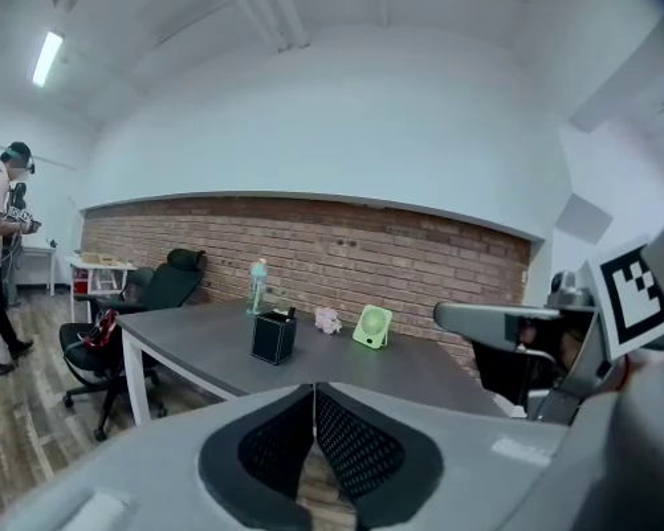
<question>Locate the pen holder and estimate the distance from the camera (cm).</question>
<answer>(273, 338), 48.8 cm</answer>
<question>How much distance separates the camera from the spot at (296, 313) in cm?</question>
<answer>Measured from the camera, the spot at (296, 313) is 111.6 cm away.</answer>
